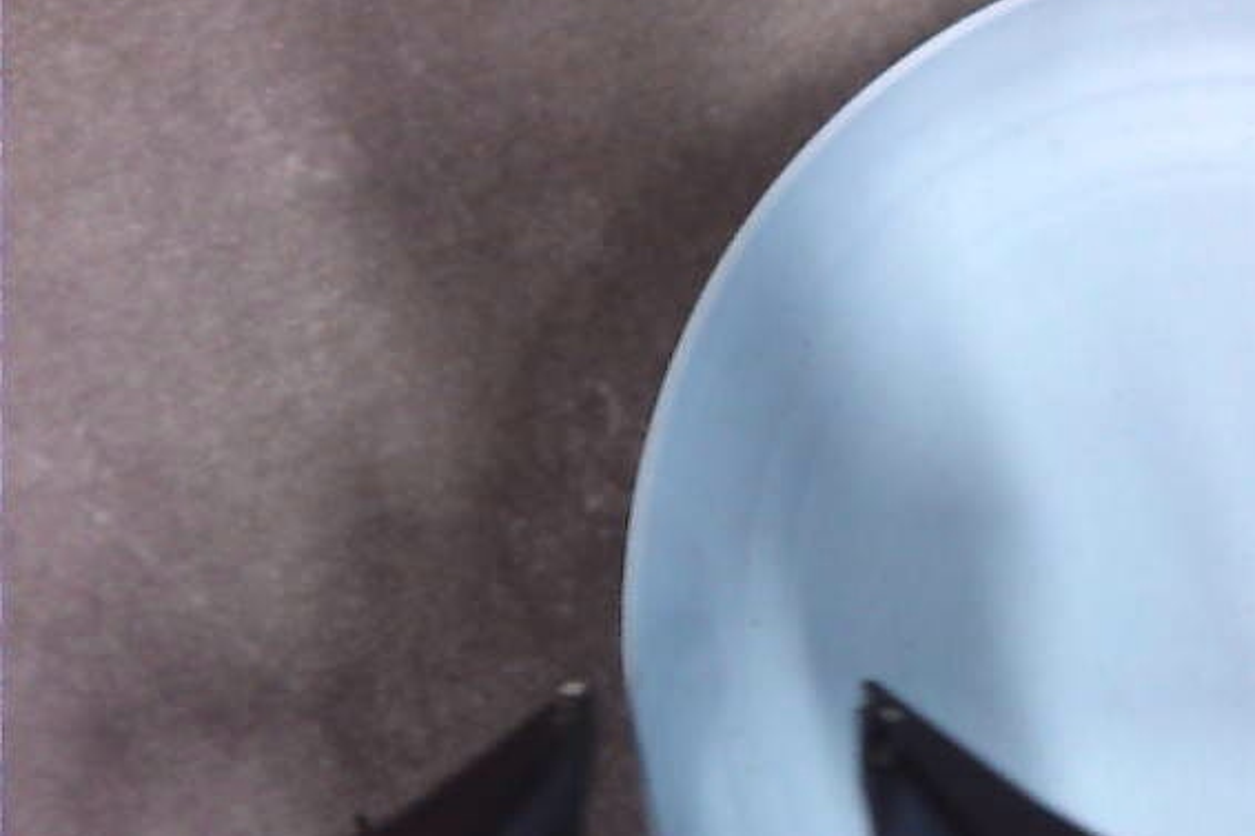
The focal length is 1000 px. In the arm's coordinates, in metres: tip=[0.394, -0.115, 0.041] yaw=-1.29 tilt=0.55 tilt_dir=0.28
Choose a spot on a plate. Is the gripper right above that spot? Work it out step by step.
Plate: pixel (1036, 424)
Going straight down, the gripper lands at: (726, 716)
Error right in the image: about 0.051 m
Error up in the image: about 0.046 m
Image right, in the arm's axes = (cos(yaw), sin(yaw)) = (cos(-1.29), sin(-1.29)) = (0.277, -0.961)
Image up, in the arm's axes = (-sin(yaw), cos(yaw)) = (0.961, 0.277)
Move = error right * image right + error up * image up = 0.051 * (0.277, -0.961) + 0.046 * (0.961, 0.277) = (0.058, -0.036) m
Target = tip + move = (0.394, -0.115) + (0.058, -0.036) = (0.452, -0.151) m
Length of the move = sqrt(0.058^2 + (-0.036)^2) = 0.068 m
Lined up (within 0.02 m)? 0.068 >= 0.02, so no
